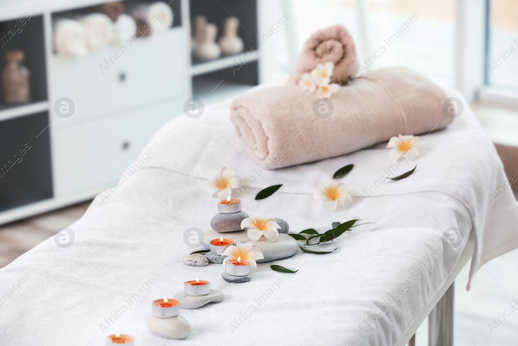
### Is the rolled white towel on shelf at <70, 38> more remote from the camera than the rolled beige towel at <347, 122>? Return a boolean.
true

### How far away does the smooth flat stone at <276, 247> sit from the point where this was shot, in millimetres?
1460 millimetres

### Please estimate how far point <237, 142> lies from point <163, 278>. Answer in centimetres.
40.9 centimetres

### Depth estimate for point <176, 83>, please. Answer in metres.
3.072 metres

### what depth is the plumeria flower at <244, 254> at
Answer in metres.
1.435 metres

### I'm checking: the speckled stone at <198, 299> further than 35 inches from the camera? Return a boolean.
true

